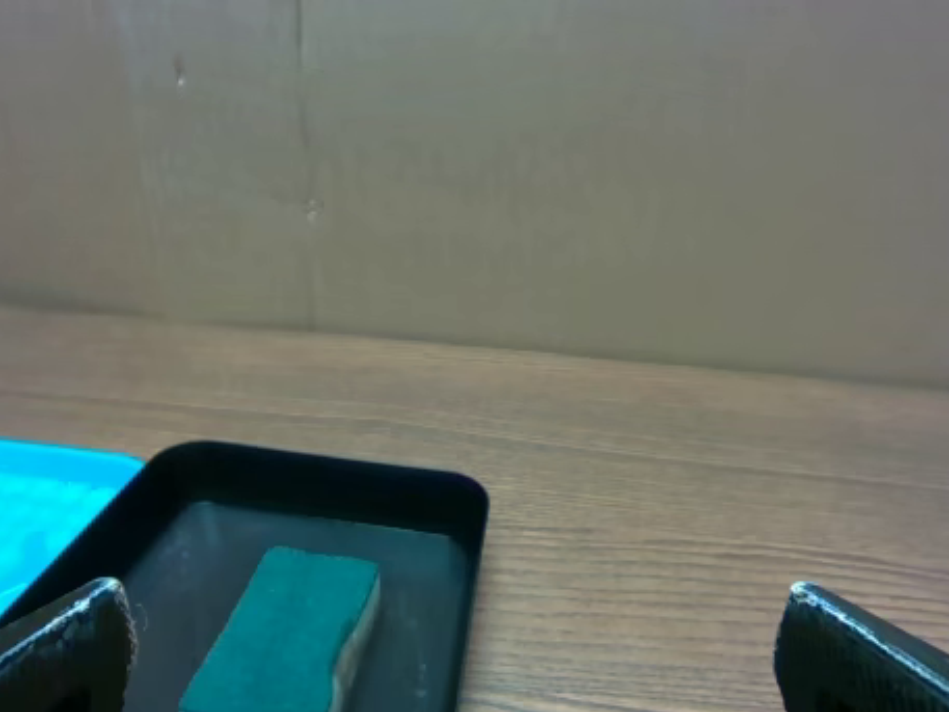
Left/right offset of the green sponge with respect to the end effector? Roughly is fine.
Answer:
Left 0.07 m.
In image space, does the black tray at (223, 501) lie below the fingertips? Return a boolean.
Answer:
False.
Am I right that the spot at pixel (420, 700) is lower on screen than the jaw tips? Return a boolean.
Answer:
True.
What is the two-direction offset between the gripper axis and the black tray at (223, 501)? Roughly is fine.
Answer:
Left 0.14 m, down 0.16 m.
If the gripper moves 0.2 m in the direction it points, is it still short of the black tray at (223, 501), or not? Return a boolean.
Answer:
True
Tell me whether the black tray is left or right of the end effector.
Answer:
Left.
